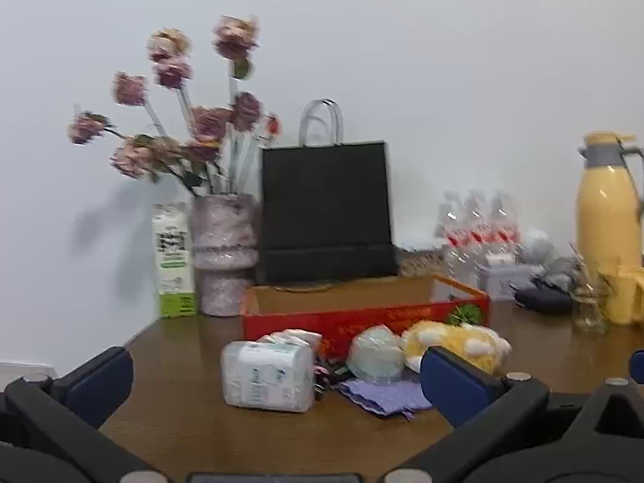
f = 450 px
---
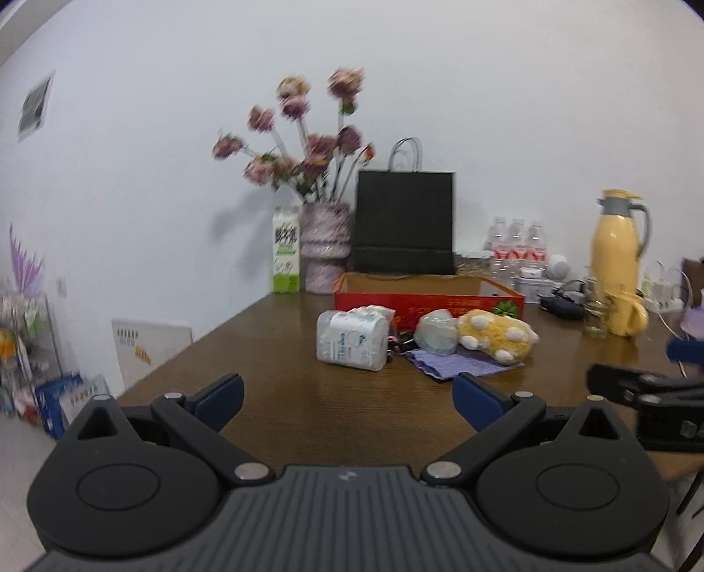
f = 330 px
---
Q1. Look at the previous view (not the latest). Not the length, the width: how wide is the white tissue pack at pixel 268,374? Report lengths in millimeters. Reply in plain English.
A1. Around 91 millimeters across.

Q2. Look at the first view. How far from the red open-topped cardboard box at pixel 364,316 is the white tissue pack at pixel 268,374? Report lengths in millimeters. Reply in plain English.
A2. Around 180 millimeters.

